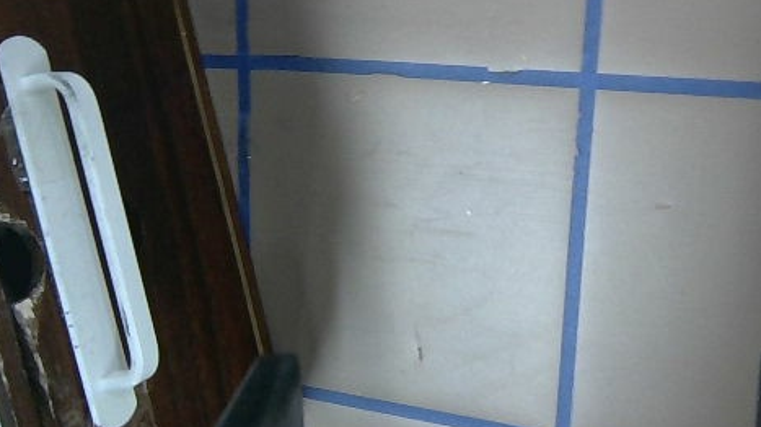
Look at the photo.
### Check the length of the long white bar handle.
approximately 7.8 inches

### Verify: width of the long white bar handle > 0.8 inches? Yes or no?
yes

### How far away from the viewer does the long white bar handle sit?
approximately 14.8 inches

